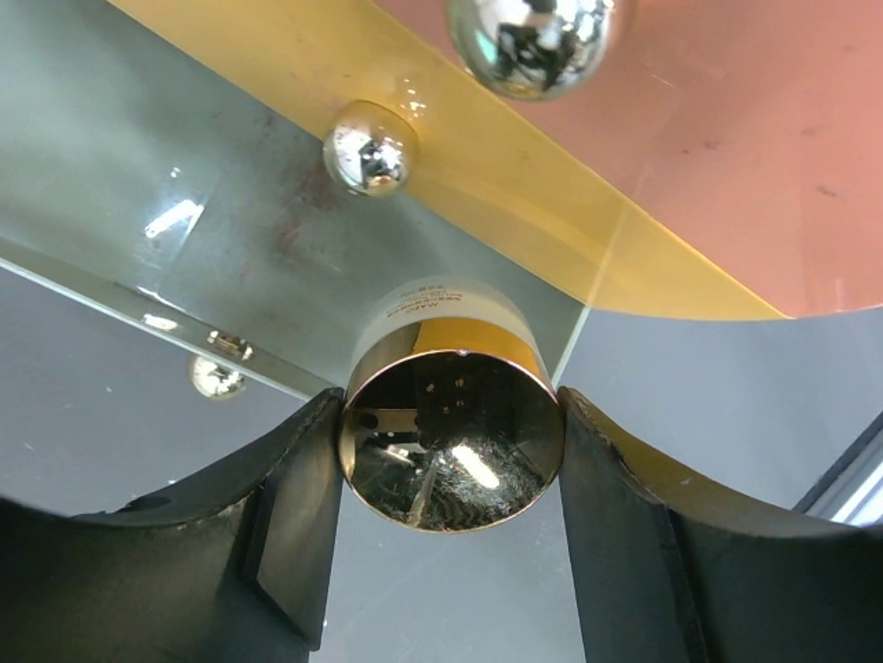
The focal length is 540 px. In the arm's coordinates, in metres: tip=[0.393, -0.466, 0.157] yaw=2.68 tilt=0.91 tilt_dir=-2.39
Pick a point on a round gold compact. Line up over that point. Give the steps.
Round gold compact: at (451, 463)
Where the gripper would land: (451, 401)
Offset right in the picture ≈ -0.008 m
Offset up in the picture ≈ -0.012 m
Picture right, in the arm's axes = (cos(yaw), sin(yaw)) = (cos(2.68), sin(2.68)) = (-0.895, 0.445)
Picture up, in the arm's axes = (-sin(yaw), cos(yaw)) = (-0.445, -0.895)
Move = offset right × picture right + offset up × picture up = -0.008 × (-0.895, 0.445) + (-0.012) × (-0.445, -0.895) = (0.013, 0.007) m
Goal = tip + move = (0.393, -0.466) + (0.013, 0.007) = (0.406, -0.459) m
Distance to move = √(0.013² + 0.007²) = 0.015 m
Lined up already (within 0.02 m)? 0.015 < 0.02, so yes
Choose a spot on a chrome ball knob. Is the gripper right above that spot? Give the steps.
Chrome ball knob: at (370, 145)
Where the gripper would land: (451, 401)
Offset right in the picture ≈ -0.026 m
Offset up in the picture ≈ 0.062 m
Picture right, in the arm's axes = (cos(yaw), sin(yaw)) = (cos(2.68), sin(2.68)) = (-0.895, 0.445)
Picture up, in the arm's axes = (-sin(yaw), cos(yaw)) = (-0.445, -0.895)
Move = offset right × picture right + offset up × picture up = -0.026 × (-0.895, 0.445) + 0.062 × (-0.445, -0.895) = (-0.004, -0.067) m
Goal = tip + move = (0.393, -0.466) + (-0.004, -0.067) = (0.389, -0.533) m
Distance to move = √((-0.004)² + (-0.067)²) = 0.067 m
Lined up (within 0.02 m)? 0.067 ≥ 0.02, so no
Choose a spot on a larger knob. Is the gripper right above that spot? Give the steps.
Larger knob: at (531, 33)
Where the gripper would land: (451, 401)
Offset right in the picture ≈ -0.024 m (measured in the arm's xy plane; from this camera angle, the point appears right of the landing spot)
Offset up in the picture ≈ 0.056 m
Picture right, in the arm's axes = (cos(yaw), sin(yaw)) = (cos(2.68), sin(2.68)) = (-0.895, 0.445)
Picture up, in the arm's axes = (-sin(yaw), cos(yaw)) = (-0.445, -0.895)
Move = offset right × picture right + offset up × picture up = -0.024 × (-0.895, 0.445) + 0.056 × (-0.445, -0.895) = (-0.003, -0.061) m
Goal = tip + move = (0.393, -0.466) + (-0.003, -0.061) = (0.390, -0.527) m
Distance to move = √((-0.003)² + (-0.061)²) = 0.061 m
Lined up (within 0.02 m)? 0.061 ≥ 0.02, so no
